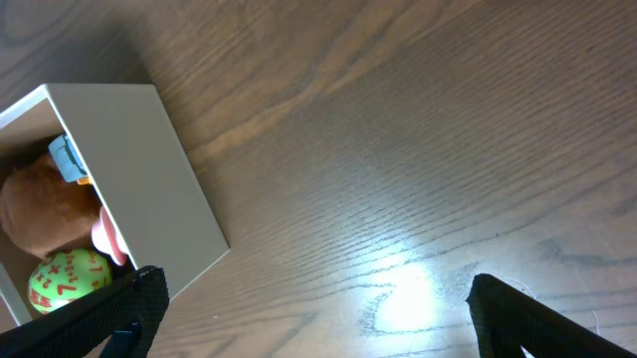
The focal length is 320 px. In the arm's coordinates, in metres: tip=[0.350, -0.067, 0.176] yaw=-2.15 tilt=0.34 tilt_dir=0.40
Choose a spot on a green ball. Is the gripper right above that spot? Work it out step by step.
Green ball: at (72, 272)
Going straight down, the gripper lands at: (380, 167)
Gap right in the image ≈ -0.289 m
Gap up in the image ≈ -0.112 m
Image right, in the arm's axes = (cos(yaw), sin(yaw)) = (cos(-2.15), sin(-2.15)) = (-0.547, -0.837)
Image up, in the arm's axes = (-sin(yaw), cos(yaw)) = (0.837, -0.547)
Move = gap right * image right + gap up * image up = -0.289 * (-0.547, -0.837) + (-0.112) * (0.837, -0.547) = (0.064, 0.303) m
Target = tip + move = (0.350, -0.067) + (0.064, 0.303) = (0.414, 0.236) m
Distance to move = sqrt(0.064^2 + 0.303^2) = 0.310 m
Lined up (within 0.02 m)? 0.310 >= 0.02, so no
